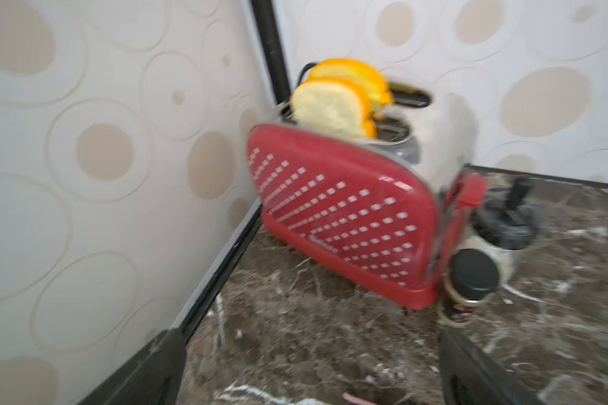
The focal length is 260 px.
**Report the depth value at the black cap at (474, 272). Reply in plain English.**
235 millimetres.

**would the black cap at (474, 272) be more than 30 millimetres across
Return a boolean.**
True

